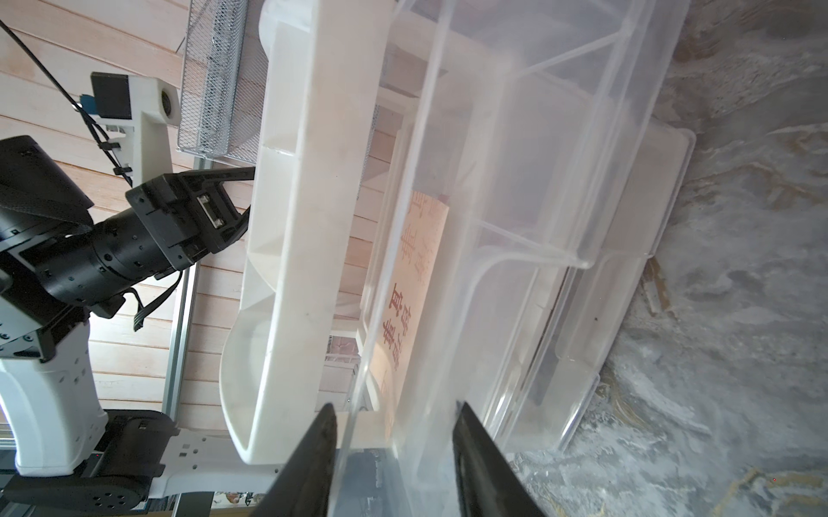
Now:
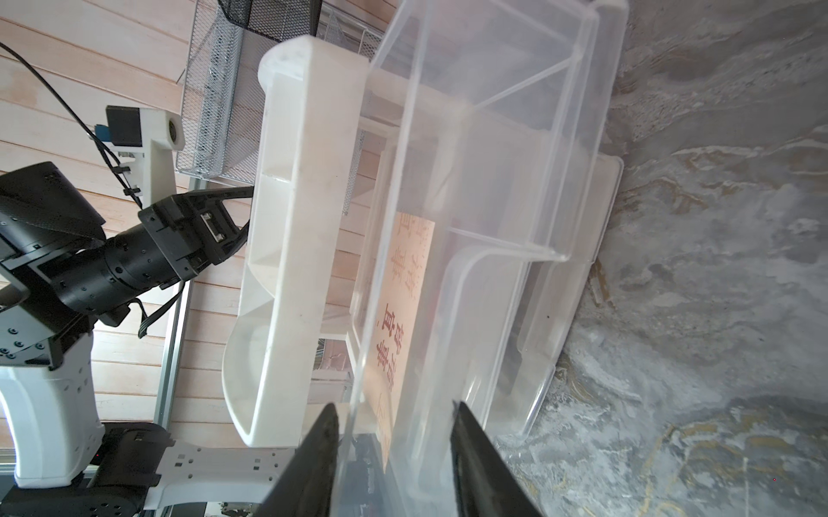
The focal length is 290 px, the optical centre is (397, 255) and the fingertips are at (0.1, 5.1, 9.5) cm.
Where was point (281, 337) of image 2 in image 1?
[283, 340]
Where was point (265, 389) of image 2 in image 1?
[264, 398]
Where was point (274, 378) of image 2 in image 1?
[275, 386]
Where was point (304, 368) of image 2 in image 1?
[310, 373]
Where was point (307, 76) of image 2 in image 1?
[316, 24]
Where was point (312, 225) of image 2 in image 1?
[321, 204]
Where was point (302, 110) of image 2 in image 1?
[307, 69]
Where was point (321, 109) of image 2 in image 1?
[332, 67]
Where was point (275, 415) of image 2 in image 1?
[275, 427]
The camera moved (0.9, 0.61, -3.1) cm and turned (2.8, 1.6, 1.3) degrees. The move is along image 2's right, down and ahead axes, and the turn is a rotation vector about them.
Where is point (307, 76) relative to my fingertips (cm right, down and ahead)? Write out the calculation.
Match in image 1: (316, 24)
Lens distortion: small
Without the rotation = (316, 24) rotated by (-2.8, -1.6, -1.3) degrees = (305, 46)
Parallax in y = 46 − 76 = -30 px
Pixels from centre = 46 − 255 = -209 px
Depth = (focal length × move down − pixels from centre × move ahead) ÷ parallax = (290 × 0.61 − (-209) × (-3.1)) ÷ (-30) = (176.9 − 647.9) ÷ (-30) = -471 ÷ (-30) = 15.7 cm
Right of the camera ≈ -4.9 cm
Down from the camera ≈ -9.1 cm
From the fingertips = (right, down, depth) − fingertips = (-4.9, -9.1, 15.7) − (0.1, 5.1, 9.5) = (-5.0, -14.2, 6.2) cm
Between the fingers? no
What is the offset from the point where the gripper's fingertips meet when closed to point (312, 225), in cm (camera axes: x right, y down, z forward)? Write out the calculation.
Match in image 1: (321, 204)
Lens distortion: small
Without the rotation = (321, 204) rotated by (-2.8, -1.6, -1.3) degrees = (312, 220)
Parallax in y = 220 − 225 = -5 px, too small to triangulate
Depth by eye ≈ 16.8 cm
Right of the camera = (x − centre x) × depth ÷ focal length = (312 − 397) × 16.8 ÷ 290 = -4.9 cm
Down from the camera = (y − centre y) × depth ÷ focal length = (225 − 255) × 16.8 ÷ 290 = -1.7 cm
From the fingertips = (right, down, depth) − fingertips = (-4.9, -1.7, 16.8) − (0.1, 5.1, 9.5) = (-5.0, -6.8, 7.3) cm
Between the fingers? no
